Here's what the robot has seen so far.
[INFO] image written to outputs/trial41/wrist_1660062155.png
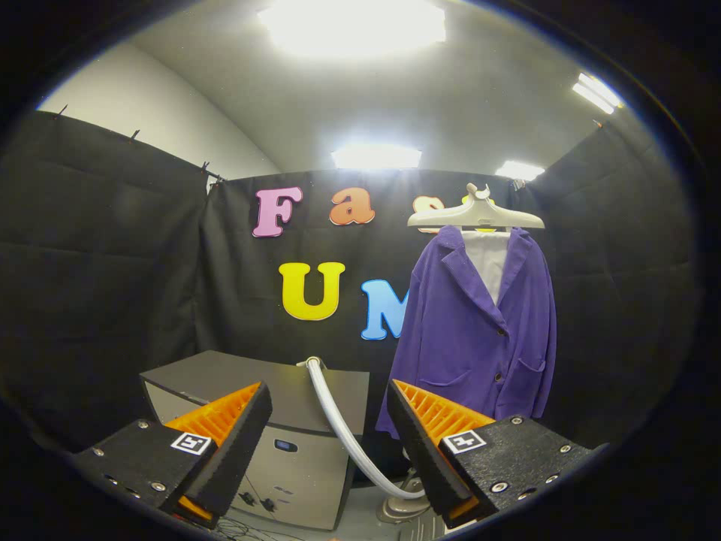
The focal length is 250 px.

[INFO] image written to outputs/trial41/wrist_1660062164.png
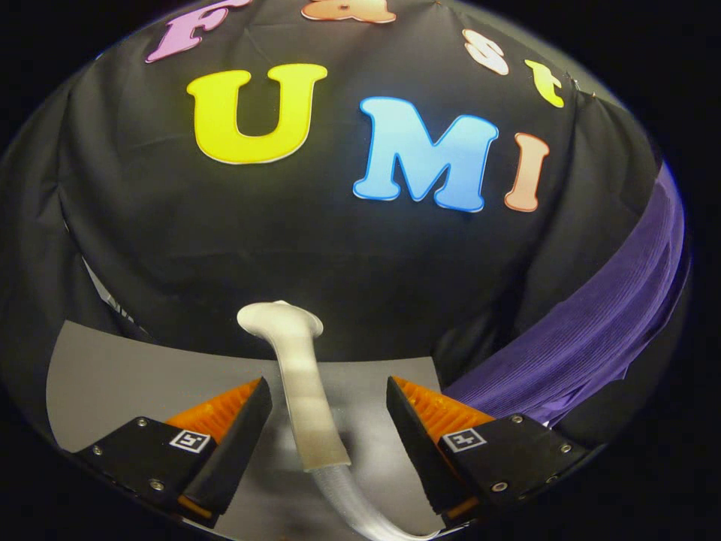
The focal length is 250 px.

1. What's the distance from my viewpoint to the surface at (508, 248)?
74.2 cm
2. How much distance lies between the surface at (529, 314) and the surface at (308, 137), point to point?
100.2 cm
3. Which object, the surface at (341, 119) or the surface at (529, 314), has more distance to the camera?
the surface at (529, 314)
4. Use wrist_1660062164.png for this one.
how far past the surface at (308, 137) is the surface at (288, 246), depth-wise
17.1 cm
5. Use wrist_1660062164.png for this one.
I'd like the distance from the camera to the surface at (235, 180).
48.6 cm
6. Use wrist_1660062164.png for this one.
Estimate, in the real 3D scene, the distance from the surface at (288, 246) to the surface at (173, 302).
43.4 cm
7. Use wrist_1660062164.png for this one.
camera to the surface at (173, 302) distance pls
60.4 cm
